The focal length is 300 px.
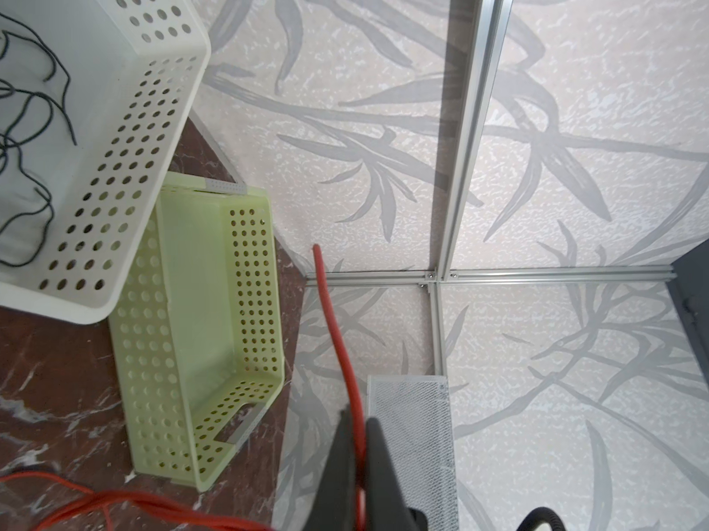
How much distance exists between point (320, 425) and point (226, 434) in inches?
16.23

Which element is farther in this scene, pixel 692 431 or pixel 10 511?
pixel 692 431

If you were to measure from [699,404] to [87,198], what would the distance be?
1102 mm

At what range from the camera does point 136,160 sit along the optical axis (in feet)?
0.867

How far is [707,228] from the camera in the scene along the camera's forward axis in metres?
0.603

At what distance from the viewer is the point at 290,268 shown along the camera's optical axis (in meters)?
0.731

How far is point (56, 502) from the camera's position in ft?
0.826

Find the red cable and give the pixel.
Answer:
[328,313]

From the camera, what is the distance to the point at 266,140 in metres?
0.492

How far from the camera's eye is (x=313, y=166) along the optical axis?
1.763 feet

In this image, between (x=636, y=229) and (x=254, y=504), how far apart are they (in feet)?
3.051

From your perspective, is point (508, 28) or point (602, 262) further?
point (602, 262)

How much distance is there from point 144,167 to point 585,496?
35.83 inches

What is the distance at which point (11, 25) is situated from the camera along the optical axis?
0.738 feet

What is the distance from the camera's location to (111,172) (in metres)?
0.262

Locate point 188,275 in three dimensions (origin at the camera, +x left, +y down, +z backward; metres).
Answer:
(0.218, 0.012, -0.398)

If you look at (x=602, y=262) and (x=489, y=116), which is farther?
(x=602, y=262)

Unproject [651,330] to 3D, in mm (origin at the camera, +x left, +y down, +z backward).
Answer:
(-722, 148, -709)
